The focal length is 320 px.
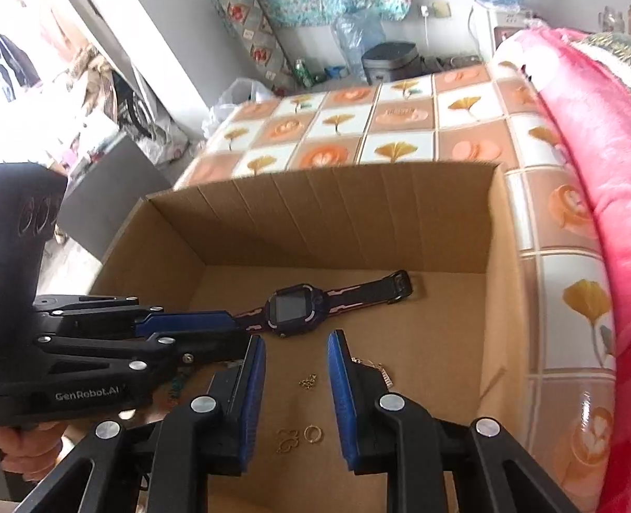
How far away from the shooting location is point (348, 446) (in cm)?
6.9

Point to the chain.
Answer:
(387, 379)

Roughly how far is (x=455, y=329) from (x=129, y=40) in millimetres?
1812

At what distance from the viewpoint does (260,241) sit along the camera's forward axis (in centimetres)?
28.1

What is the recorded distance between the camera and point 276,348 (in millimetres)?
256

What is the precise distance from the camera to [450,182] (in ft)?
0.57

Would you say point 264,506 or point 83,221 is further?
point 83,221

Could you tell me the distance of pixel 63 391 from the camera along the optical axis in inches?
2.98

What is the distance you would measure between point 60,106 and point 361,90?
7.866ft

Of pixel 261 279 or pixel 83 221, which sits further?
pixel 83 221

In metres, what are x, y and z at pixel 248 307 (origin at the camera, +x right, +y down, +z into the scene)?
(-0.062, 0.047, 0.292)

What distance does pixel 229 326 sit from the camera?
18.5 centimetres

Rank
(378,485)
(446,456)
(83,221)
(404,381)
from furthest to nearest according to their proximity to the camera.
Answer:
(83,221), (404,381), (378,485), (446,456)

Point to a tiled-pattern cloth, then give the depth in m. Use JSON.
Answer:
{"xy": [339, 125], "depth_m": 0.443}

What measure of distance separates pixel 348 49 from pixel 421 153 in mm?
1430

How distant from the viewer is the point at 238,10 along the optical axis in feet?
4.25

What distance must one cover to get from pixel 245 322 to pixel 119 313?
13.1 centimetres

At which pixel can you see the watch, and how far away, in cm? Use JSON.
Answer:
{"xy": [298, 307], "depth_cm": 25.7}

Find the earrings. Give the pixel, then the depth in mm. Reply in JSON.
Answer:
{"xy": [312, 434], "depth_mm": 205}

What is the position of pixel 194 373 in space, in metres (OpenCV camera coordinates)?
(-0.109, 0.106, 0.263)

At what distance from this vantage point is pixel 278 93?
1632 millimetres

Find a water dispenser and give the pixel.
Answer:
[496, 0]
